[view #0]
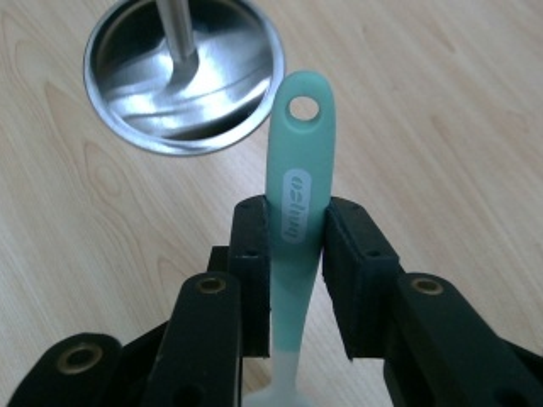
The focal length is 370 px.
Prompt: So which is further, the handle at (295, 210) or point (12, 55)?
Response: point (12, 55)

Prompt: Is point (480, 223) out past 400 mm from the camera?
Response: Nope

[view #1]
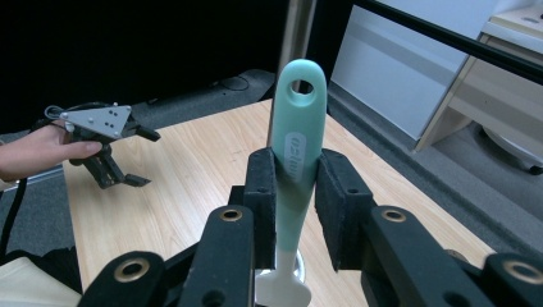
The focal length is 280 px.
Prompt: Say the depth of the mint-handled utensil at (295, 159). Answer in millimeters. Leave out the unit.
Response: 100

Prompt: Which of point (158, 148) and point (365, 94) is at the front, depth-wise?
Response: point (158, 148)

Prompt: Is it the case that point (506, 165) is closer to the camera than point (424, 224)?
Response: Nope

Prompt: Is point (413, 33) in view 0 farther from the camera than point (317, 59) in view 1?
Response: Nope

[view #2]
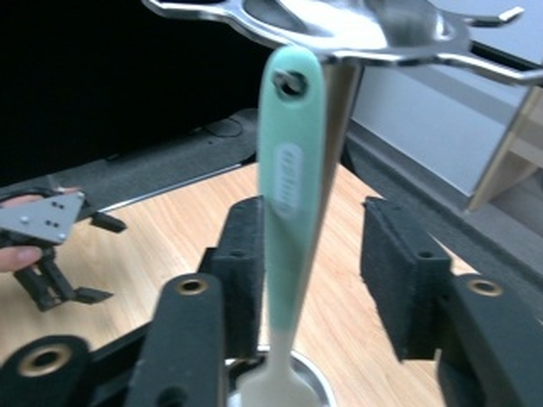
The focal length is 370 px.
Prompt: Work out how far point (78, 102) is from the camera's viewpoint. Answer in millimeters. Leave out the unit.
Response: 1429

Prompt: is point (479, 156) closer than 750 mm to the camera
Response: Nope

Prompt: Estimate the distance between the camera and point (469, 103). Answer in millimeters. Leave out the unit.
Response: 1407

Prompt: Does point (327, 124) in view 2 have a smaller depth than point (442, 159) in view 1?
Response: Yep

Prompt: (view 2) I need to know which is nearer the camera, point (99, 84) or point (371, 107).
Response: point (99, 84)

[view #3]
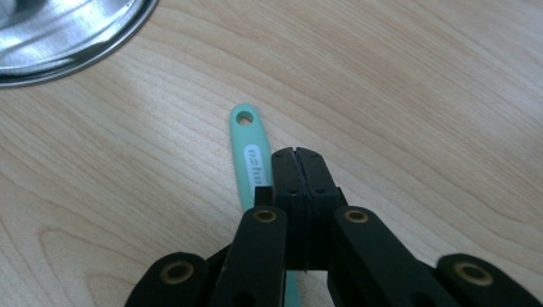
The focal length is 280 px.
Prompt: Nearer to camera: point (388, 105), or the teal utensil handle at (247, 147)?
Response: teal utensil handle at (247, 147)

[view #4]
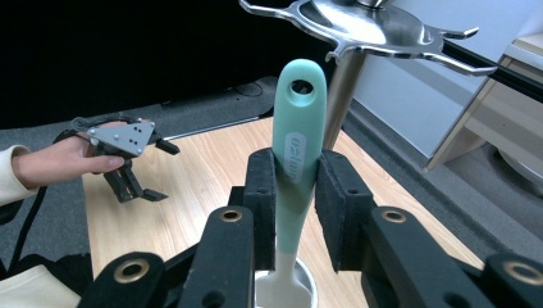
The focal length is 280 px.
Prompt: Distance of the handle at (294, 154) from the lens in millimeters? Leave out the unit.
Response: 98

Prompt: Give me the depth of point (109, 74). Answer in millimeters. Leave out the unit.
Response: 1408

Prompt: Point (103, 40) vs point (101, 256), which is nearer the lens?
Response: point (101, 256)

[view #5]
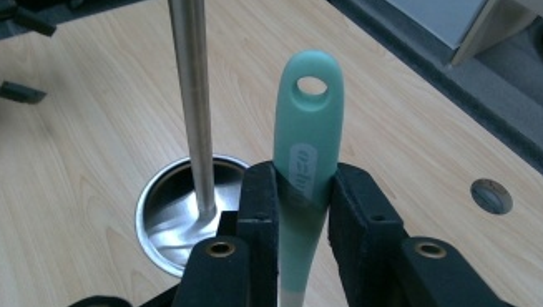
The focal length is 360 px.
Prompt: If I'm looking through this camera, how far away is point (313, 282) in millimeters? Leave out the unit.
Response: 346

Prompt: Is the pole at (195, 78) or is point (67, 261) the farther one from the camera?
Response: point (67, 261)

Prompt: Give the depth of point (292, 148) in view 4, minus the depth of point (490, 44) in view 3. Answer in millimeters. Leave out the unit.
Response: -64

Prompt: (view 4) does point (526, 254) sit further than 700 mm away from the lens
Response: Yep

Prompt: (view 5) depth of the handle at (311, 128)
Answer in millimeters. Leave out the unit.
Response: 91

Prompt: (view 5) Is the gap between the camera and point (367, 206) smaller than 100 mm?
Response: Yep

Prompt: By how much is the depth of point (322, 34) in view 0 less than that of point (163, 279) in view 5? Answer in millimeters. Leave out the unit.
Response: 44

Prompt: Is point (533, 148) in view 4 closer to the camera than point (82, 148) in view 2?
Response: Yep

